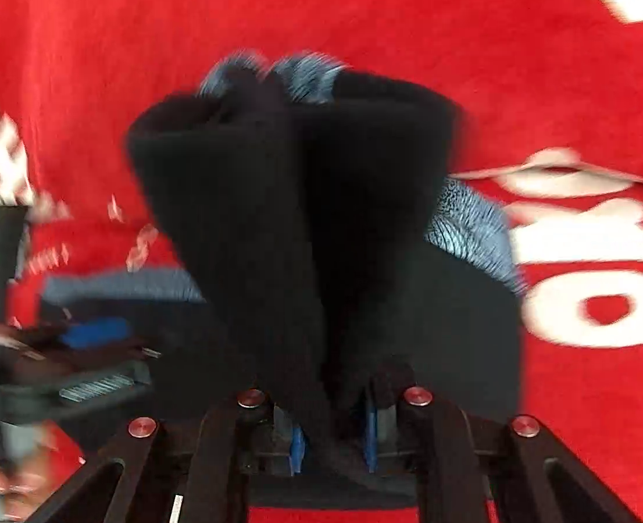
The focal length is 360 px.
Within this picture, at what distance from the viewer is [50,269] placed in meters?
0.419

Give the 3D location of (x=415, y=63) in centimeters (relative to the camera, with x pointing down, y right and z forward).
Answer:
(-12.1, 5.8, 19.1)

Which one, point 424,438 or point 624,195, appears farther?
point 624,195

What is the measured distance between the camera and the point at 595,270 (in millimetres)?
190

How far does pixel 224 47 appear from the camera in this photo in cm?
21.1

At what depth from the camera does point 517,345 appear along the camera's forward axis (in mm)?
186

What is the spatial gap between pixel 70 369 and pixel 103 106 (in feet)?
0.817

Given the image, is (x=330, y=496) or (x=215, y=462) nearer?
(x=215, y=462)

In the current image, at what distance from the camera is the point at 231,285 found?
75mm

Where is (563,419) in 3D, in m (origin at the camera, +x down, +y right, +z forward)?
(0.094, 0.136, 0.156)

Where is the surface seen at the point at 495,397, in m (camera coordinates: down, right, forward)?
(0.077, 0.096, 0.173)

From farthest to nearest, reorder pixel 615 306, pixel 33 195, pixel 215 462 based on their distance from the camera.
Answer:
1. pixel 33 195
2. pixel 615 306
3. pixel 215 462

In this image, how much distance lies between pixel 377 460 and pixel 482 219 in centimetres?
20.2

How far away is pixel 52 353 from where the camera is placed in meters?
0.139

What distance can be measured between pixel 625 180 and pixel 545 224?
0.091 m

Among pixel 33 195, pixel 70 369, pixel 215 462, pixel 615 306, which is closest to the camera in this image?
pixel 215 462

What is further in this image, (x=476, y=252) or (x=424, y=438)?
(x=476, y=252)

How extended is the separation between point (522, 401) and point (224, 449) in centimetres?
17.5

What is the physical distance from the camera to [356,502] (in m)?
0.175

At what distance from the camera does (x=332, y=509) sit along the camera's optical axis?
177 millimetres

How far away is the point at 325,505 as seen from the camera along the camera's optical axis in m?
0.179

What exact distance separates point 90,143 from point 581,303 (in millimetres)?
455
